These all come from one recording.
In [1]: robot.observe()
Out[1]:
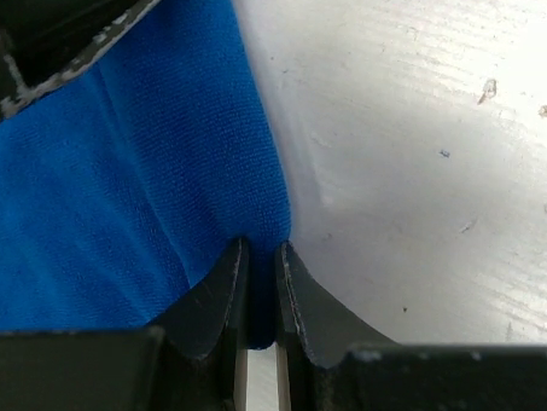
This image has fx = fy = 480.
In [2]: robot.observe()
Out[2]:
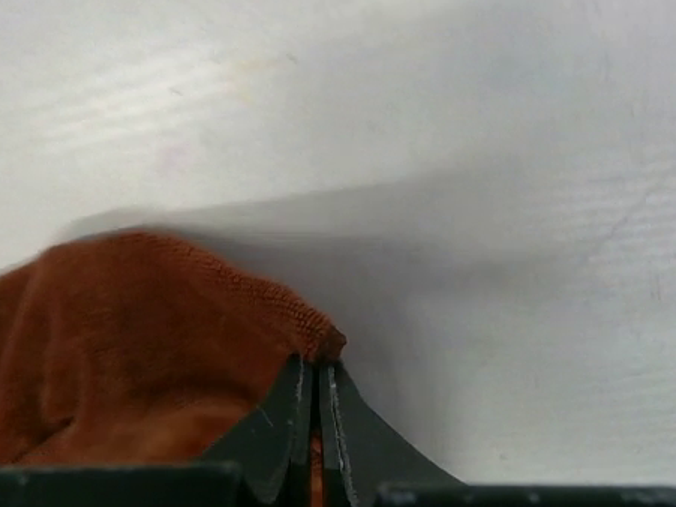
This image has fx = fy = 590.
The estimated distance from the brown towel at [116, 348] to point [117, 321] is 0.9 centimetres.
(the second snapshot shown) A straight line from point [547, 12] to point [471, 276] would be 6.8 centimetres long.
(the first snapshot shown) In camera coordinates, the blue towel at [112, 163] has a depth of 17.2 centimetres.
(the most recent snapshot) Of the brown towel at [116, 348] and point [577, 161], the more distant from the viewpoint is the brown towel at [116, 348].
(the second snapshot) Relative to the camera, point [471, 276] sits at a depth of 16.6 centimetres.
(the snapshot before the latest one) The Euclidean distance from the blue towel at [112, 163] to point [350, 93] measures 8.9 centimetres.
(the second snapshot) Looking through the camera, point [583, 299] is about 16.1 centimetres away.
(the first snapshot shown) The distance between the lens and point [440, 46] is 13.2 centimetres.
